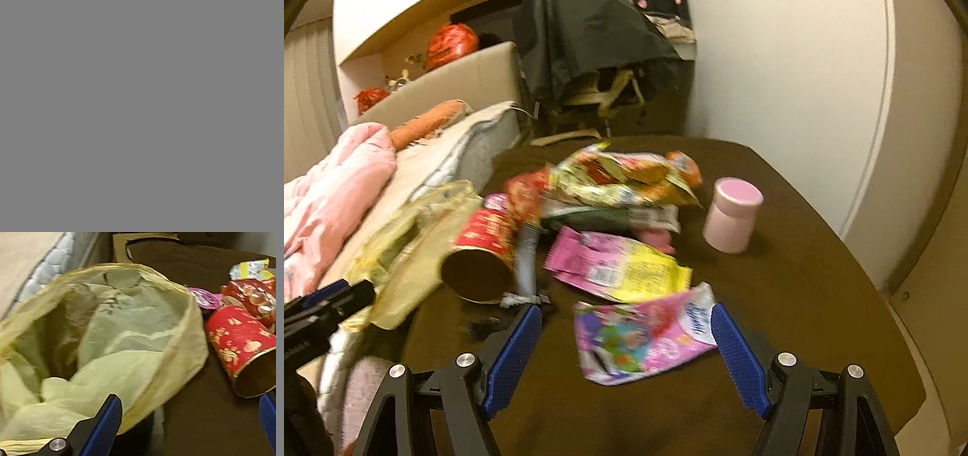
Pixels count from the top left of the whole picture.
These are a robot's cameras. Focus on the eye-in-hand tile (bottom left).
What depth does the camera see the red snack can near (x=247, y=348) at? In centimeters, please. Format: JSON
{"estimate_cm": 17.7}
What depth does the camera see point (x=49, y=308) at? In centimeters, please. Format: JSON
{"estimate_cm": 32.6}
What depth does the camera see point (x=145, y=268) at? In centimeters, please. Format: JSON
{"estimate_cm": 33.4}
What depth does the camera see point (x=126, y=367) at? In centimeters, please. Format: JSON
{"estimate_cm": 22.2}
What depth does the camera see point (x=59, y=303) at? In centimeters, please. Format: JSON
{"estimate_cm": 33.4}
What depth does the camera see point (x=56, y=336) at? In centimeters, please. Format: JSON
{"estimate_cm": 34.5}
